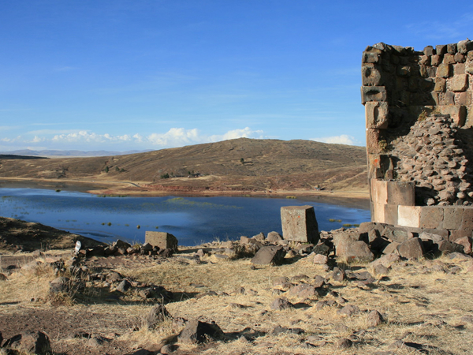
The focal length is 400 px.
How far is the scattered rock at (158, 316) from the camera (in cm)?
473.0
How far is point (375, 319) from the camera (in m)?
4.367
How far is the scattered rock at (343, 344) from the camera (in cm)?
377.1
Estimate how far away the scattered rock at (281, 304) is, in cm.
534.8
